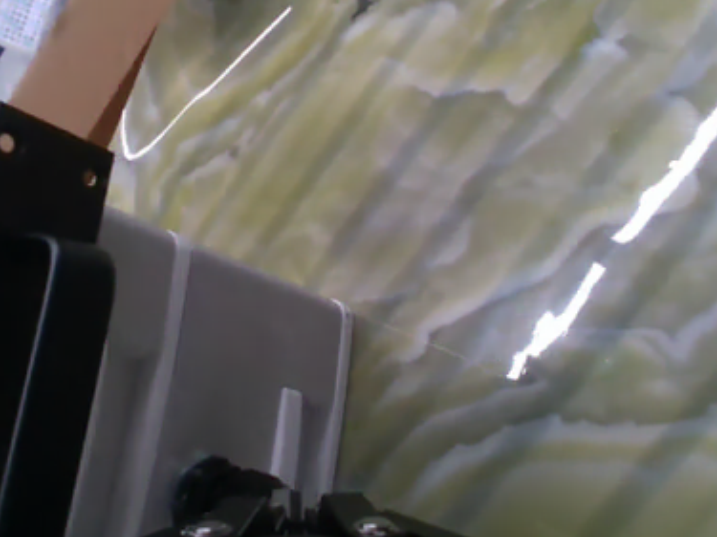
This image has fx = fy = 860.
Tell me how far into the scene the spot at (645, 192) sits, measured from the camera. Tell me briefly.

Roughly 305 millimeters from the viewpoint.

Please tell me the depth of the spot at (337, 128) as seen from the camera. Tell me briefly.

Roughly 401 millimeters.

Estimate the distance between the camera and the spot at (698, 42). Tell me briefly.

309 millimeters from the camera.

Distance of the spot at (532, 176) relative to the spot at (98, 524)? Tell me briefly.

Just about 198 millimeters.

Which lies at the greater depth: the spot at (532, 176) or the spot at (98, 524)? Answer in a sentence.

The farther one is the spot at (532, 176).

